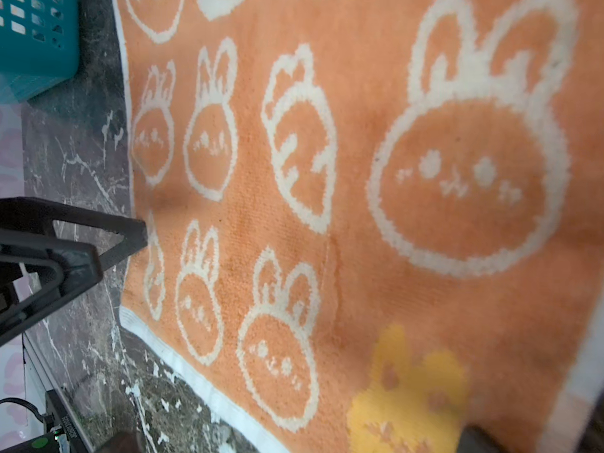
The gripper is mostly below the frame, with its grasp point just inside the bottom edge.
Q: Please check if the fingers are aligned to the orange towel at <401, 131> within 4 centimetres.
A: no
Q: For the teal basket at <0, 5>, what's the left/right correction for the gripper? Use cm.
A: left: 21.5 centimetres
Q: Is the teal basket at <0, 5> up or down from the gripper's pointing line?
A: up
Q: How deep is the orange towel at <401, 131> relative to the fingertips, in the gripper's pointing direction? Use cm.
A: 4.5 centimetres
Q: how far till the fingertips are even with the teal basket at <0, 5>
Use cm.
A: 23.7 centimetres
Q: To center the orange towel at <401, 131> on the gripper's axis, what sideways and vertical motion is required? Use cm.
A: right: 3.3 centimetres, up: 7.4 centimetres
